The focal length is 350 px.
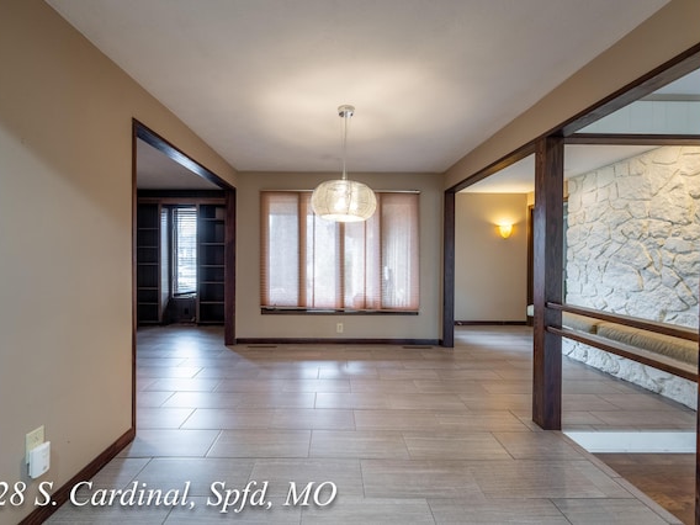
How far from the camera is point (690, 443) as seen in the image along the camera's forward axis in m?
2.72

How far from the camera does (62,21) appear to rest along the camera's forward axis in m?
1.66

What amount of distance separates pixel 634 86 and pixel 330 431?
2.70m

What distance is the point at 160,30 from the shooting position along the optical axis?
1780 mm

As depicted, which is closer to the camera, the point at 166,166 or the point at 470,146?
the point at 470,146

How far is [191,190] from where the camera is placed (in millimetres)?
6319

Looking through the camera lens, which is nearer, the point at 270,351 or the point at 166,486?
the point at 166,486

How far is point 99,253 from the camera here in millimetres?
1947

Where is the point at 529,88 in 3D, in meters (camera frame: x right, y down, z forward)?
(1.24, -1.21, 2.48)

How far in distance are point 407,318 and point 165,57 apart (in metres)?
4.12

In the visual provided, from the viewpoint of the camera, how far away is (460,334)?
5864 mm

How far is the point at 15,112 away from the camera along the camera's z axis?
1407mm

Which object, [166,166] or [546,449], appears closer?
[546,449]

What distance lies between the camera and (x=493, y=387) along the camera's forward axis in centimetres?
340

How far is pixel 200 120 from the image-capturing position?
117 inches

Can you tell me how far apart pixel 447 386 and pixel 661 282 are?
8.24ft

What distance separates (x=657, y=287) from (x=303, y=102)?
13.2 feet

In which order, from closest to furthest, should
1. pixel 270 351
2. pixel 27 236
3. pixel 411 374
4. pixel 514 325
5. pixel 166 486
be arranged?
pixel 27 236 → pixel 166 486 → pixel 411 374 → pixel 270 351 → pixel 514 325

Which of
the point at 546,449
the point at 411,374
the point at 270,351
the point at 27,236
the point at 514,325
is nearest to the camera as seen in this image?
the point at 27,236

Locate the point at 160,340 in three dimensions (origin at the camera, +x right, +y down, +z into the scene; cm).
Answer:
(-285, 117, 511)

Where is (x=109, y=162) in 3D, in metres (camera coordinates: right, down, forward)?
(-1.44, -0.60, 2.02)

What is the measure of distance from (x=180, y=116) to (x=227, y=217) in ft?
6.73

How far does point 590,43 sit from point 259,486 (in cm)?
302
